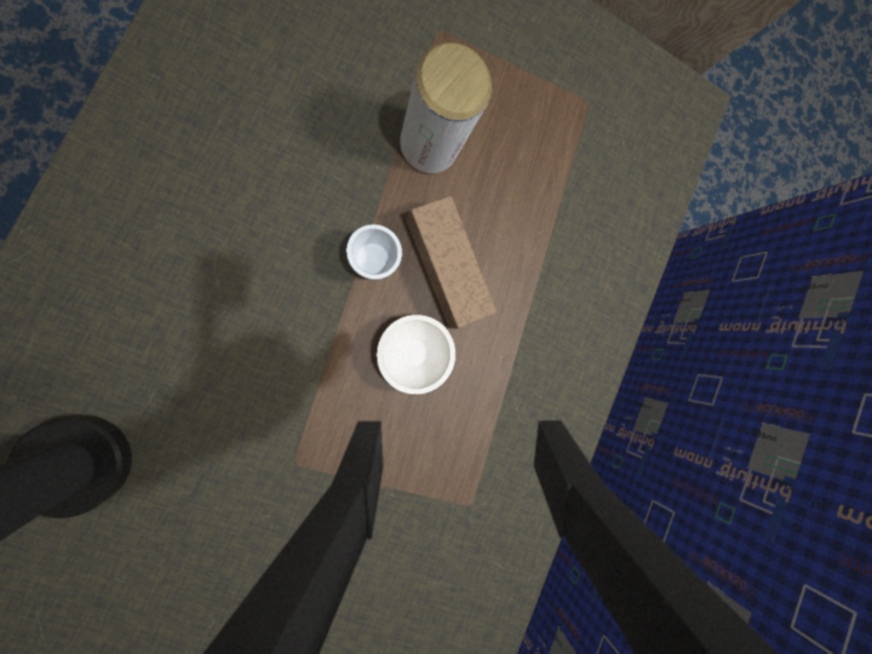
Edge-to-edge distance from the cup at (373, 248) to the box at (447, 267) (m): 0.025
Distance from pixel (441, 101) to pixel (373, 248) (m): 0.162
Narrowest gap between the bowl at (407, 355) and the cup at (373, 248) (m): 0.045
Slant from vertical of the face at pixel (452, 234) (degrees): 90
